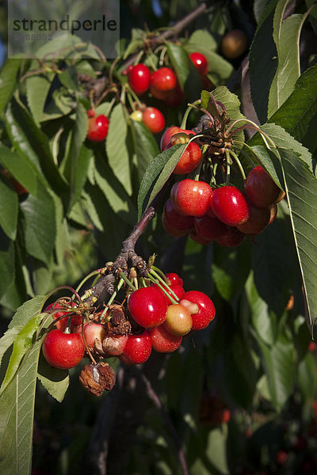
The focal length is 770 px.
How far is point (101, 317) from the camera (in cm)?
41.1
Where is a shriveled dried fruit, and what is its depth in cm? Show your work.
Position in the image: (97, 378)
Edges: (79, 380), (115, 376)
Size in pixels = sqrt((115 - 79)^2 + (380 - 376)^2) = 36 px
Physical size: about 1.9 cm
Distance = focal length * physical size / size in pixels = 770 * 1.9 / 36 = 40.6 cm
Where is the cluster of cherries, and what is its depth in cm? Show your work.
Position in the image: (145, 325)
Edges: (42, 347), (213, 305)
Size in pixels = sqrt((213 - 42)^2 + (347 - 305)^2) = 176 px
Physical size: about 9.4 cm
Distance = focal length * physical size / size in pixels = 770 * 9.4 / 176 = 41.1 cm
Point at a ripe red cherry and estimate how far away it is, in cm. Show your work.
Position in the image: (147, 306)
Edges: (137, 290), (158, 324)
Size in pixels = sqrt((158 - 137)^2 + (324 - 290)^2) = 40 px
Physical size: about 2.1 cm
Distance = focal length * physical size / size in pixels = 770 * 2.1 / 40 = 40.4 cm
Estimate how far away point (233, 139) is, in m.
0.45
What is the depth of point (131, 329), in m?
0.42
